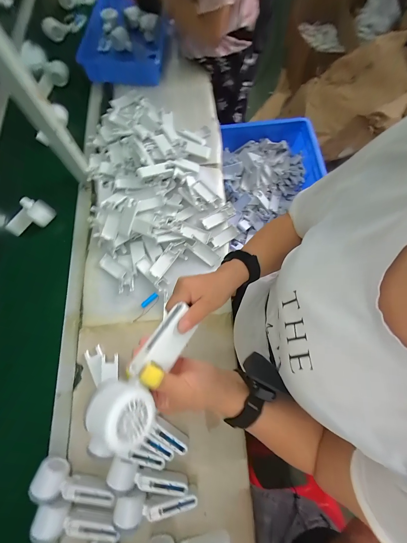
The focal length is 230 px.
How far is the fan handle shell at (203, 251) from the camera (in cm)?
65.3
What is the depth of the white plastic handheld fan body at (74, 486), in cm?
48.2
